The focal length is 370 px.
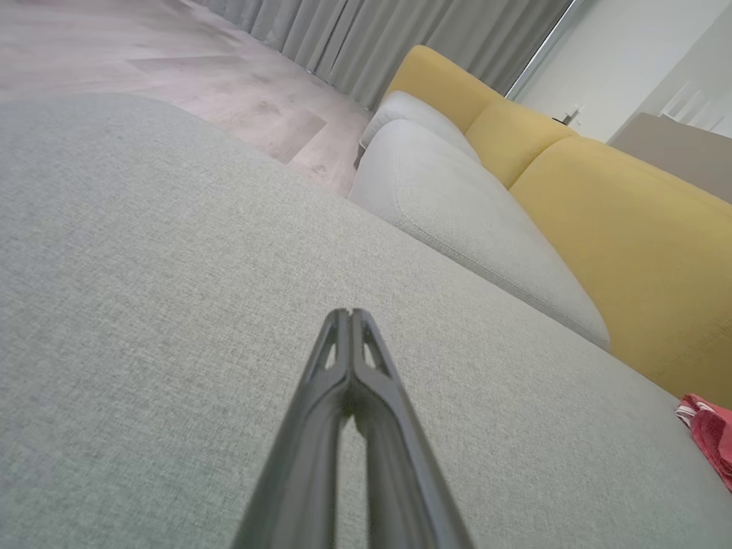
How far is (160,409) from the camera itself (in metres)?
0.144

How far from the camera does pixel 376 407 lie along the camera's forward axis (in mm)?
73

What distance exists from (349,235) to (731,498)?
467 millimetres

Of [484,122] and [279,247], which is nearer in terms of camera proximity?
[279,247]

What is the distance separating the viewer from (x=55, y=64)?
1064 millimetres

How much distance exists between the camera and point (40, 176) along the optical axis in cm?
20.6

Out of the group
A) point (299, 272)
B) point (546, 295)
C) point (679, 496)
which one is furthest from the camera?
point (546, 295)

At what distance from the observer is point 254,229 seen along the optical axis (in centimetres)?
27.0

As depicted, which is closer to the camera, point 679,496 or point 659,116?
point 679,496

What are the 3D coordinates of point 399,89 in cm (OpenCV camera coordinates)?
(24.6, -136.5, 280.3)

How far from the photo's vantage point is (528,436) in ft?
0.837

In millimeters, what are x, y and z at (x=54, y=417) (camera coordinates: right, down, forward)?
(-112, 51, 122)

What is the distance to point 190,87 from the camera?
1496mm

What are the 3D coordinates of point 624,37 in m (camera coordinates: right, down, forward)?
(1.399, -1.287, 2.065)

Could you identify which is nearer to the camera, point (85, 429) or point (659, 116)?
point (85, 429)

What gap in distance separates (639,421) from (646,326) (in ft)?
1.628

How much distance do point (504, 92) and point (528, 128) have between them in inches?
73.05

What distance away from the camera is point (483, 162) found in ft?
6.792

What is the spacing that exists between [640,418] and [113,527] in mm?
457

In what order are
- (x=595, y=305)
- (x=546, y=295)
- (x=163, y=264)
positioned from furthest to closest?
(x=595, y=305) > (x=546, y=295) > (x=163, y=264)

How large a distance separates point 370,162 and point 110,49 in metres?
1.149

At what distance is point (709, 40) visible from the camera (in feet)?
4.973

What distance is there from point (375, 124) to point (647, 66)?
1.279 m
